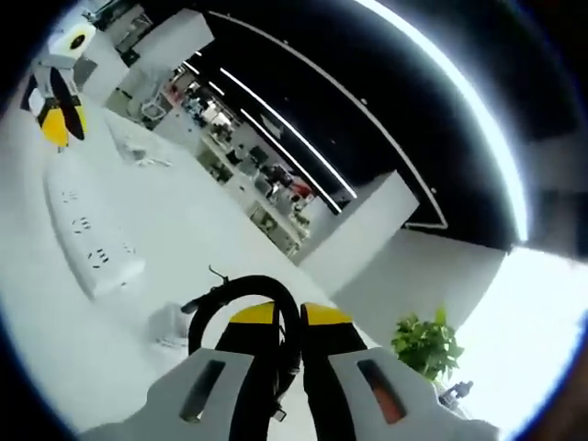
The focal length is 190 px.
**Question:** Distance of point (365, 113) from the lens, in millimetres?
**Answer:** 2279 millimetres

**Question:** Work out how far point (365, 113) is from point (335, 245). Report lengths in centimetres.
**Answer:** 194.5 centimetres

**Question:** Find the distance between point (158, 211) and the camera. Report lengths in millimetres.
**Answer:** 333 millimetres

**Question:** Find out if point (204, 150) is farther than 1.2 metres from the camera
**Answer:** Yes

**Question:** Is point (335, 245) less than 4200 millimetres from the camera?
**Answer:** Yes

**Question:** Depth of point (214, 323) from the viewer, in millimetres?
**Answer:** 247 millimetres

